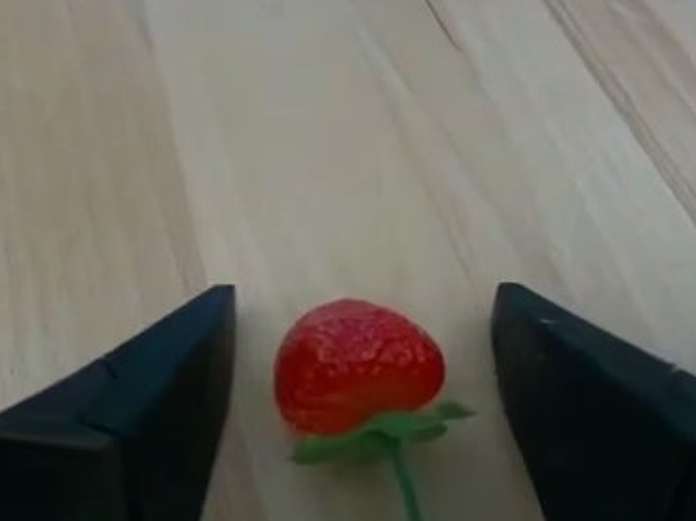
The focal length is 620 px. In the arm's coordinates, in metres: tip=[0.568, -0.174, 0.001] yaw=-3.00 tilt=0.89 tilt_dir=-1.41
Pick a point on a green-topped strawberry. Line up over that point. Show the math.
Green-topped strawberry: at (361, 359)
Going straight down, the gripper lands at: (358, 317)
Offset right in the image ≈ -0.001 m
Offset up in the image ≈ -0.014 m
Image right, in the arm's axes = (cos(yaw), sin(yaw)) = (cos(-3.00), sin(-3.00)) = (-0.990, -0.141)
Image up, in the arm's axes = (-sin(yaw), cos(yaw)) = (0.141, -0.990)
Move = offset right * image right + offset up * image up = -0.001 * (-0.990, -0.141) + (-0.014) * (0.141, -0.990) = (-0.001, 0.014) m
Goal = tip + move = (0.568, -0.174) + (-0.001, 0.014) = (0.567, -0.160) m
Length of the move = sqrt((-0.001)^2 + 0.014^2) = 0.014 m
Lined up already (within 0.02 m)? 0.014 < 0.02, so yes
